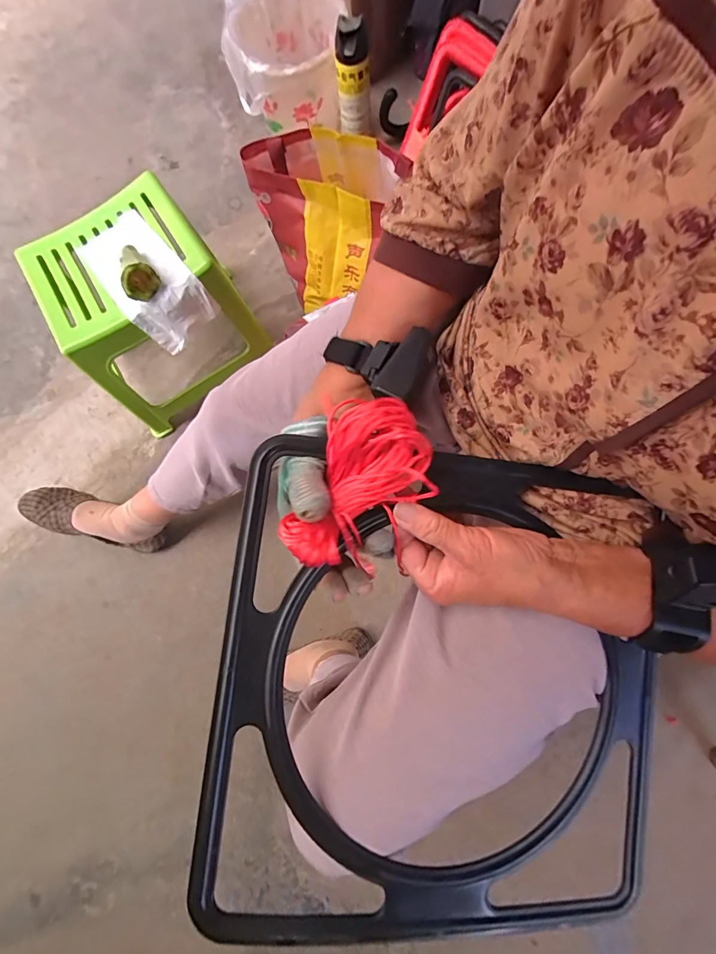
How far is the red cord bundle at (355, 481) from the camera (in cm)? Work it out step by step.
Opposite edges: (395, 400), (316, 568)
Real span ≈ 12.7 cm
Span in the image = sqrt((395 - 316)^2 + (568 - 400)^2) = 186 px
Focal length ≈ 400 px
Depth = focal length * real span / span in the image = 400 * 12.7 / 186 = 27.3 cm
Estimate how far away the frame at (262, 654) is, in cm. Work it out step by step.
Opposite edges: (287, 441), (287, 945)
Real span ≈ 37.2 cm
Span in the image = 945 - 441 = 504 px
Depth = focal length * real span / span in the image = 400 * 37.2 / 504 = 29.5 cm
